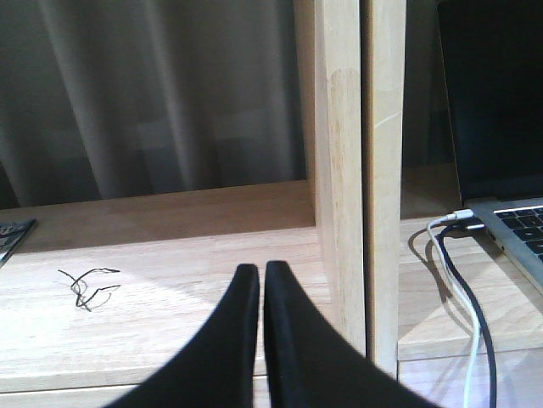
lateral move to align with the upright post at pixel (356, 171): 5.7cm to the right.
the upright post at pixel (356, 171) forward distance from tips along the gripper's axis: 12.6cm.
